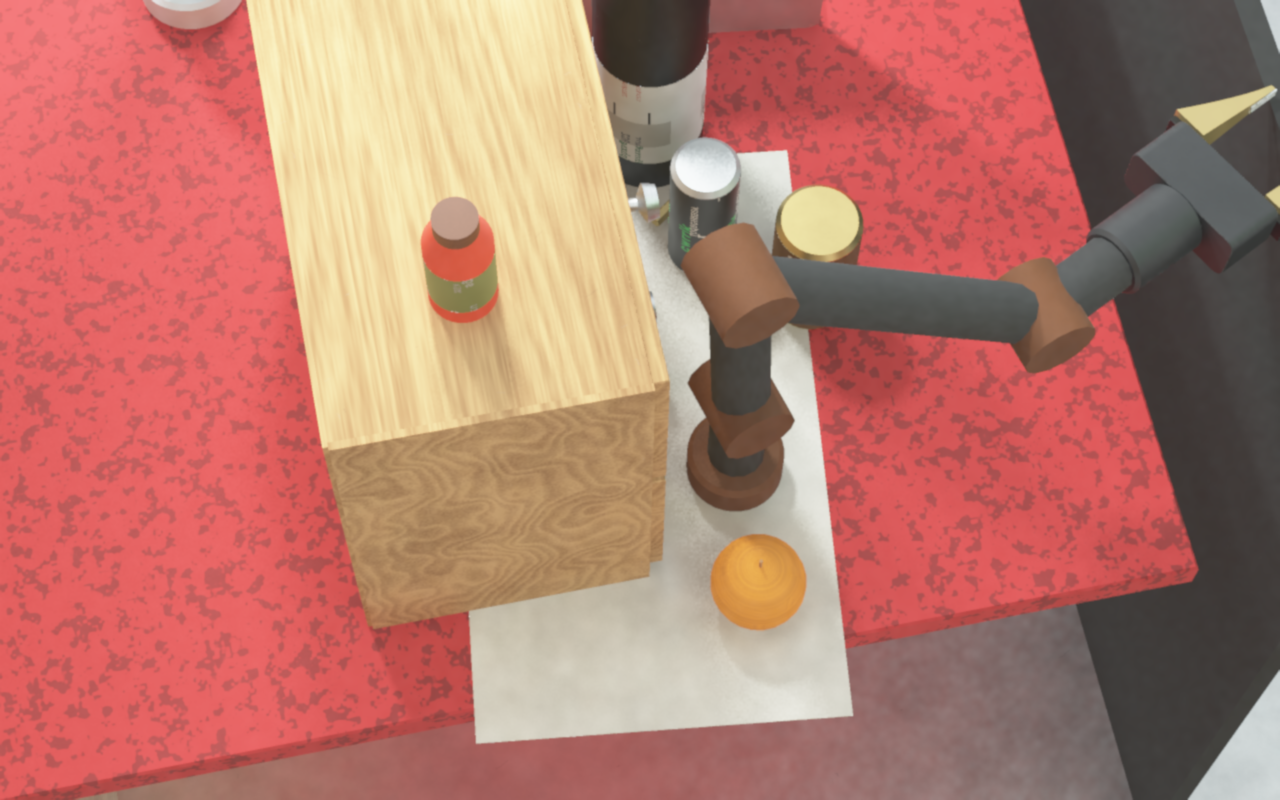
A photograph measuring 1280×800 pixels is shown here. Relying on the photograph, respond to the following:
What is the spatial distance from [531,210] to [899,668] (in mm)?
1209

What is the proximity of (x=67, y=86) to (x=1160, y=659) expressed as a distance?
116.4 cm

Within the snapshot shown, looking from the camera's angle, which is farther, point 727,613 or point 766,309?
point 727,613

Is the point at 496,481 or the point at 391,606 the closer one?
the point at 496,481

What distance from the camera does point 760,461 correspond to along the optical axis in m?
1.979

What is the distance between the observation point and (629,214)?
1.741m

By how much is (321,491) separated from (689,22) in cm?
45.2

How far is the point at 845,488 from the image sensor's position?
6.613 ft

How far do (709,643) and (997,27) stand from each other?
59.2 cm

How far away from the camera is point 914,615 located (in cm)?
197.3

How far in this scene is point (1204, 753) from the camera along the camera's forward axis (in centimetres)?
246.6

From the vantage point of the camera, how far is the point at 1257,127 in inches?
78.94

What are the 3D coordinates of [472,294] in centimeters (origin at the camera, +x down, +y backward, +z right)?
(-6.7, -166.5, -10.6)

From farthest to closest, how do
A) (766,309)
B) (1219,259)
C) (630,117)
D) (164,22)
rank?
1. (164,22)
2. (630,117)
3. (1219,259)
4. (766,309)

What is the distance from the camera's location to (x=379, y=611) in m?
1.934

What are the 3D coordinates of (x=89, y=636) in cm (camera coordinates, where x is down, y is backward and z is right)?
(17.6, -196.2, -40.9)

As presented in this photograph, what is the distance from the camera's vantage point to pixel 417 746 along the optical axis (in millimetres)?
2776
